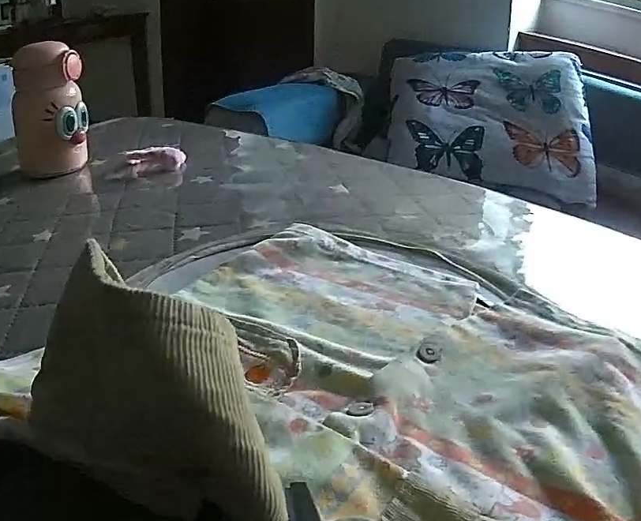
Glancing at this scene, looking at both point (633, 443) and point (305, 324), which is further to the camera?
point (305, 324)

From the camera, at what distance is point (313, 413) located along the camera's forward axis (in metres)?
0.293

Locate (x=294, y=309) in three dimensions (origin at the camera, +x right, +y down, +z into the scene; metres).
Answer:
(-0.017, 0.032, 0.385)

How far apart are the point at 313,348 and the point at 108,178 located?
1.265ft

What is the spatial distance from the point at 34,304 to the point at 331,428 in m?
0.234

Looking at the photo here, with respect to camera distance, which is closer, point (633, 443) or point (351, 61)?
point (633, 443)

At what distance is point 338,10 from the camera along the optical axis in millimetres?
2207

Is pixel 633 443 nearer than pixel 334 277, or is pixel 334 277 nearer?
pixel 633 443

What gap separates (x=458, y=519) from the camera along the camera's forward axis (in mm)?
223

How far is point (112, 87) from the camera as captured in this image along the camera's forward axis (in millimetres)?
2949

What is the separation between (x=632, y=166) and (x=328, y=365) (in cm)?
171.2

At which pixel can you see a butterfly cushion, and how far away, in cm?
[494,124], 163.5 cm

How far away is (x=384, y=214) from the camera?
1.788 feet

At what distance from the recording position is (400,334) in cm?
36.5

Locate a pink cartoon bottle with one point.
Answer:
[48, 124]

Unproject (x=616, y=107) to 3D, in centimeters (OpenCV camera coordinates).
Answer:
(94.3, -51.3, 165.7)

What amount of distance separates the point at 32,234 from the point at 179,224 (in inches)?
5.26

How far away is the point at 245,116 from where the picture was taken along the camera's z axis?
1.595 metres

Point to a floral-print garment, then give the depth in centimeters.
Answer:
[455,376], 32.8 centimeters

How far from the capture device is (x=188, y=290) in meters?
0.400

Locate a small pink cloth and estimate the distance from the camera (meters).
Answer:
(151, 159), 0.646 meters
